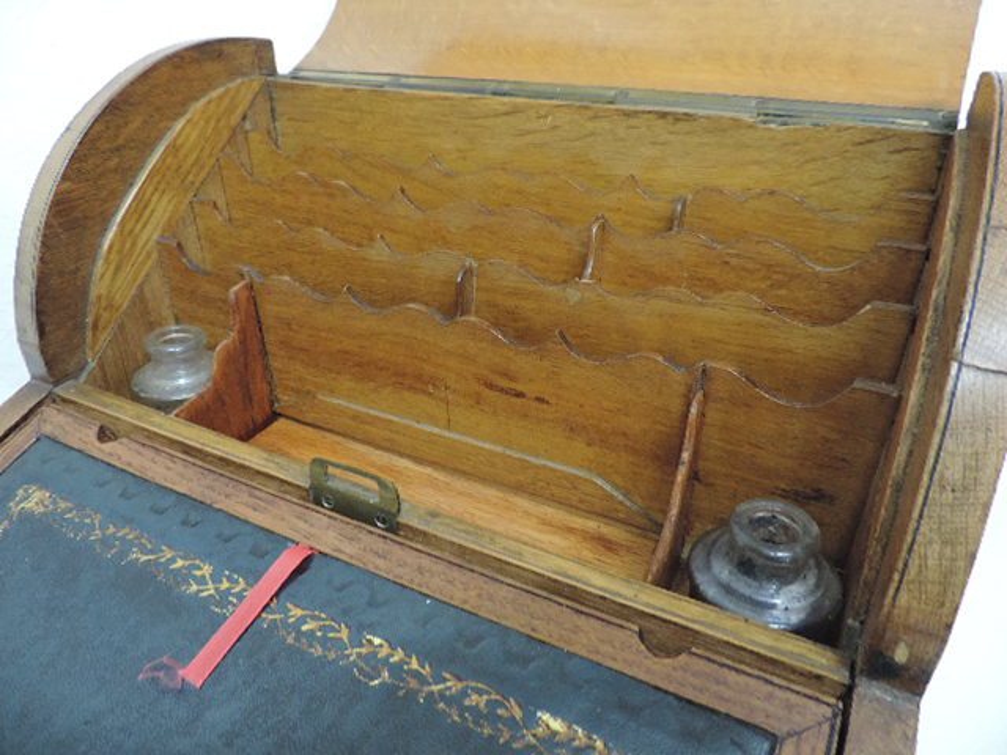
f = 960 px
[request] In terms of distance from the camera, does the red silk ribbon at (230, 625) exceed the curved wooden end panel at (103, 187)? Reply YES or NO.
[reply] NO
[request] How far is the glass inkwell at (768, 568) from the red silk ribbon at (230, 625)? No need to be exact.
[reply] 17 cm
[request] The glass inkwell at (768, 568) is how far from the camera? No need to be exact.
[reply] 29 cm
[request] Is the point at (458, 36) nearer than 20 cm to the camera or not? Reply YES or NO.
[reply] NO
